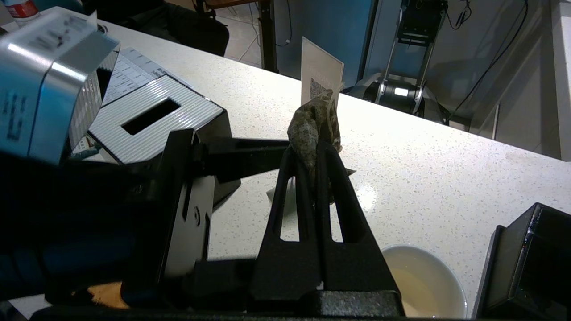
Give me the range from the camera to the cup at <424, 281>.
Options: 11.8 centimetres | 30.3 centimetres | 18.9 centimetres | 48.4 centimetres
30.3 centimetres
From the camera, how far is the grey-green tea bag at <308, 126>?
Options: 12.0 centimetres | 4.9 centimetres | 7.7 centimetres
12.0 centimetres
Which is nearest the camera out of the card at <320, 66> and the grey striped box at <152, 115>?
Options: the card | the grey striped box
the grey striped box
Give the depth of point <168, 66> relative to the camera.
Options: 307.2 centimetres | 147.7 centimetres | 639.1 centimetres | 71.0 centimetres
71.0 centimetres
